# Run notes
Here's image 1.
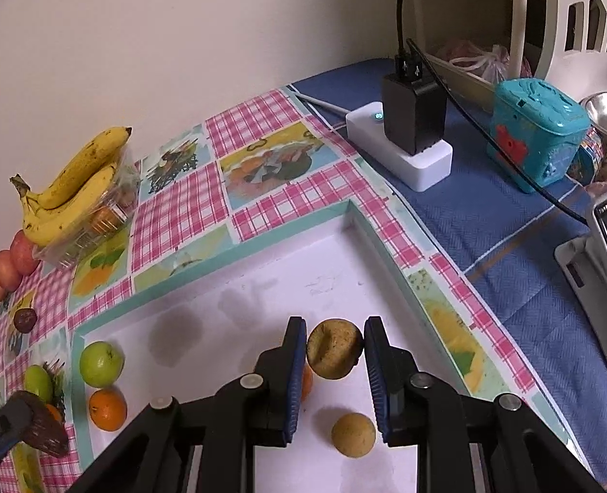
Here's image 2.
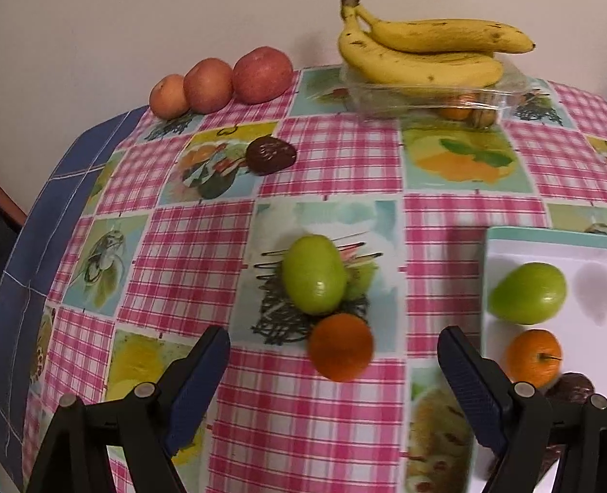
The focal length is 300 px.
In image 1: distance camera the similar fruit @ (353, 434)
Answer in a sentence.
It's roughly 5.1 in from the lens.
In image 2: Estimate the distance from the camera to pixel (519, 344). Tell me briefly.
Estimated at 4.9 in.
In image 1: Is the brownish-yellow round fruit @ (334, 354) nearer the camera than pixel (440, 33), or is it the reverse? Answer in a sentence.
The brownish-yellow round fruit @ (334, 354) is nearer the lens.
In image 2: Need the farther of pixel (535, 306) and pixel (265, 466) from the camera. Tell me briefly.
Farther: pixel (265, 466)
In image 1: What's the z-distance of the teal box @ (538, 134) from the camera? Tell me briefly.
About 6.4 in.
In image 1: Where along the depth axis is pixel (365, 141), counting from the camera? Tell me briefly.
Somewhere near 10.7 in.
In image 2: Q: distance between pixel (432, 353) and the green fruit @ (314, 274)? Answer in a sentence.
I'd say 3.5 in.
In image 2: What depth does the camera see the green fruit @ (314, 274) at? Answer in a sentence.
That's 6.7 in.
